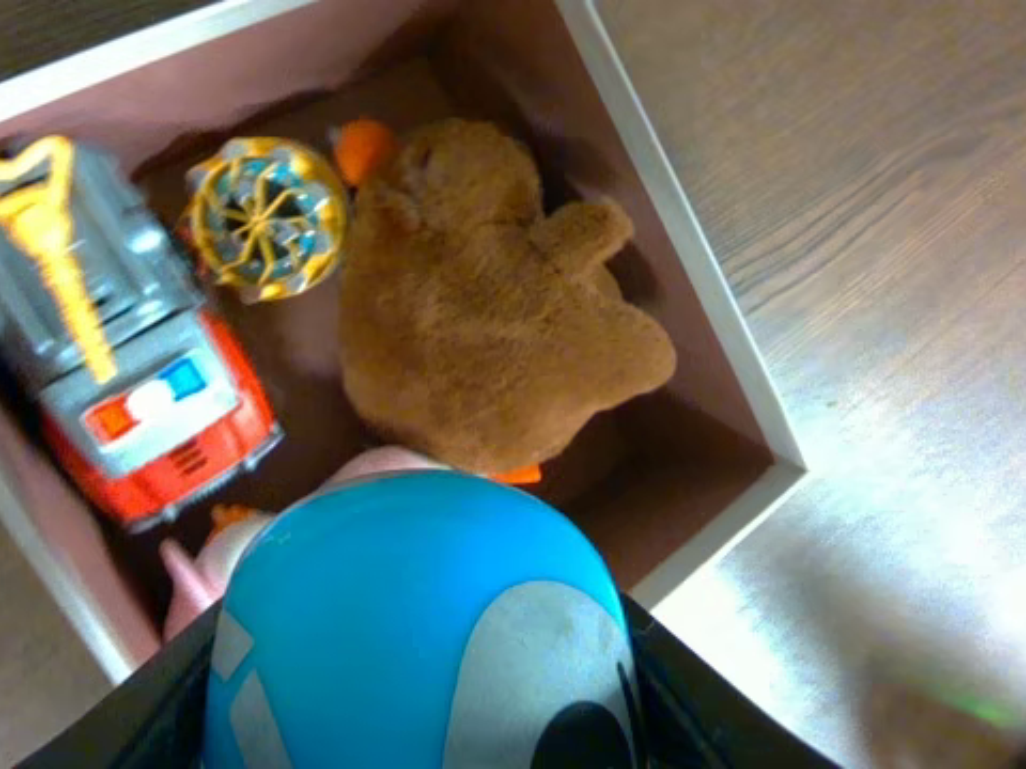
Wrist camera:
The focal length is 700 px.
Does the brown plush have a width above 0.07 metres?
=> Yes
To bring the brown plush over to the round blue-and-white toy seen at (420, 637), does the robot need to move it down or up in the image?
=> down
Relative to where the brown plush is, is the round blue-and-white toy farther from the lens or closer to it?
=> closer
